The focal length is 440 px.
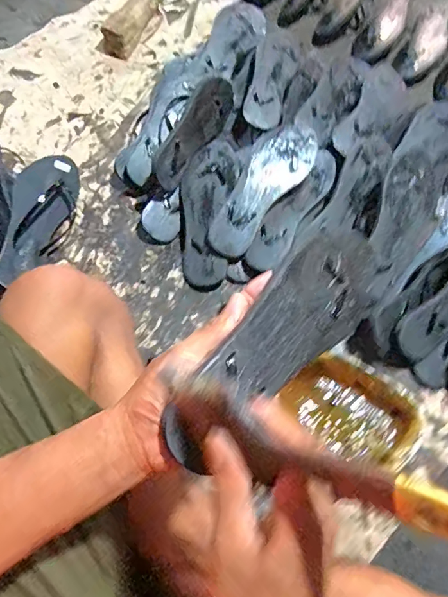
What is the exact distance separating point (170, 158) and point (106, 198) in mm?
146

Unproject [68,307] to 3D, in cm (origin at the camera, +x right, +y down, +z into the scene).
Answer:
(-14.7, 0.9, 42.1)

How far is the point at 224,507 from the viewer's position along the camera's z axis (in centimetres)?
25.1

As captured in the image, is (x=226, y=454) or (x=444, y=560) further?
(x=444, y=560)

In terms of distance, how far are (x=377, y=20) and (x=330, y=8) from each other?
104mm

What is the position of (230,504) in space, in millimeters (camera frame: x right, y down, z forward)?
(4, 117, 252)

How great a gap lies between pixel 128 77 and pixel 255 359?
760 millimetres

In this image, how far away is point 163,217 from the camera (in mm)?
718

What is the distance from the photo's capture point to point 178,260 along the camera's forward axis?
0.709 meters

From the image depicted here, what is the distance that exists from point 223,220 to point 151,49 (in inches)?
18.62

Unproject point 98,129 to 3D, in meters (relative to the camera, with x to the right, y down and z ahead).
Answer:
(-0.232, -0.313, 0.822)

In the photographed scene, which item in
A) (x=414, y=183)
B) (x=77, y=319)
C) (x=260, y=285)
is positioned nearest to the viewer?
(x=260, y=285)

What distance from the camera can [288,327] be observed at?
1.113 ft

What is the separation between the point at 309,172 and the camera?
692mm

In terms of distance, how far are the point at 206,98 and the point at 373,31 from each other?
1.481 feet

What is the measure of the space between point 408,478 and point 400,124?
55.3cm

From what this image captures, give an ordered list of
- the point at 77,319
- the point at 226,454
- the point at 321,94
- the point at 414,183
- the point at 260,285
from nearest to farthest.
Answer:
the point at 226,454 < the point at 260,285 < the point at 77,319 < the point at 414,183 < the point at 321,94

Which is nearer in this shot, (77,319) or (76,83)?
(77,319)

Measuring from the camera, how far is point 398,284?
25.19 inches

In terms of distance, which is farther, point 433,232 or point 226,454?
point 433,232

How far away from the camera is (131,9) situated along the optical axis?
875 millimetres

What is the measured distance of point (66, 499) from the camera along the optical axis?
11.83 inches

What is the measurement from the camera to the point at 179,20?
3.031 ft
